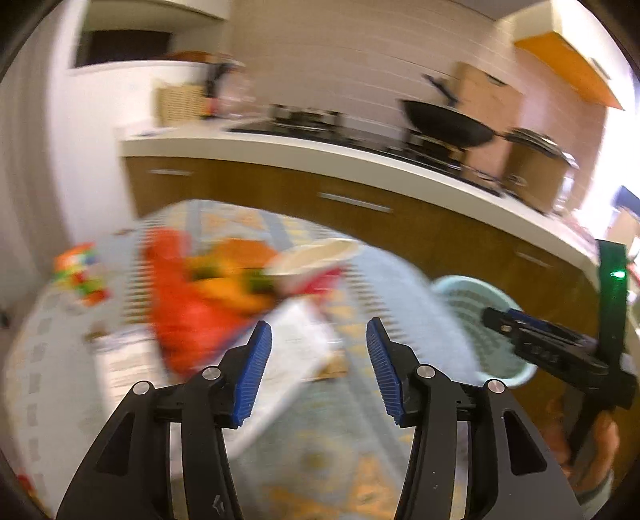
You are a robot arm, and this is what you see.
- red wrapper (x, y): (180, 304)
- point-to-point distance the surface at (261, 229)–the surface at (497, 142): 99.9 cm.
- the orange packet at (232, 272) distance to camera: 24.7 cm.
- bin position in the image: (476, 328)
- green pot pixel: No green pot visible.
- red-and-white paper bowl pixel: (312, 264)
